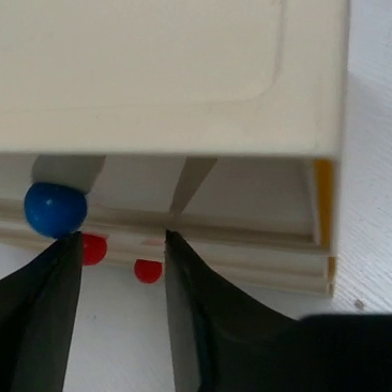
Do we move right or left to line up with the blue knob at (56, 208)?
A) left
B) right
A
